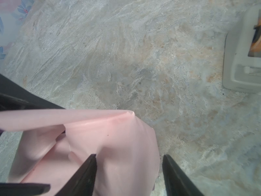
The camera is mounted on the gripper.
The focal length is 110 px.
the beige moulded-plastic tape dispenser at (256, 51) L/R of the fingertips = Right
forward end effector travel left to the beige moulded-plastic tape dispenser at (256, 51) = 0.113 m
